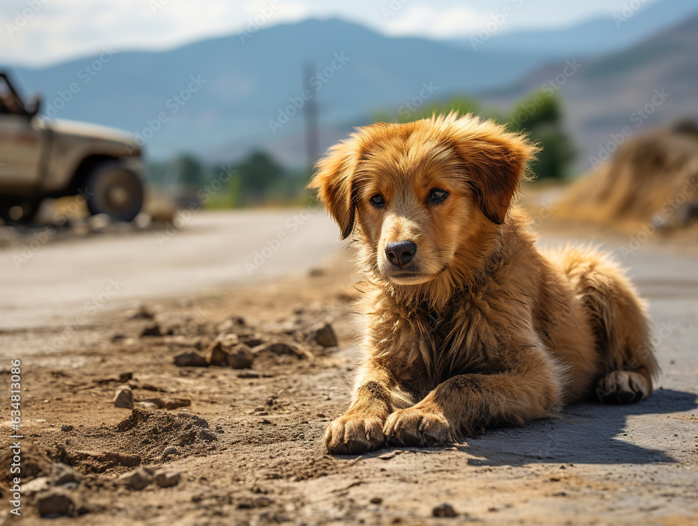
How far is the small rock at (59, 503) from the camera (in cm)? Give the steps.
Opposite edges: (36, 504), (75, 501)
Real span ≈ 15.9 cm
Span in the image = √((75 − 36)² + (504 − 501)²) = 39 px
Focal length ≈ 680 px
Distance from the camera = focal length × real span ÷ span in the image = 680 × 15.9 ÷ 39 = 277.2 cm
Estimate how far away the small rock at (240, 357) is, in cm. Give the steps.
Opposite edges: (226, 356), (253, 356)
Real span ≈ 23.7 cm
Span in the image = 253 − 226 = 27 px
Distance from the camera = focal length × real span ÷ span in the image = 680 × 23.7 ÷ 27 = 596.9 cm
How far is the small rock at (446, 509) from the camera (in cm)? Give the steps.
Opposite edges: (432, 512), (457, 512)
Real span ≈ 9.5 cm
Span in the image = 457 − 432 = 25 px
Distance from the camera = focal length × real span ÷ span in the image = 680 × 9.5 ÷ 25 = 258.4 cm
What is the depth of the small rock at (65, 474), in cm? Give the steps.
Opposite edges: (49, 475), (81, 475)
Real span ≈ 14.1 cm
Span in the image = 81 − 49 = 32 px
Distance from the camera = focal length × real span ÷ span in the image = 680 × 14.1 ÷ 32 = 299.6 cm
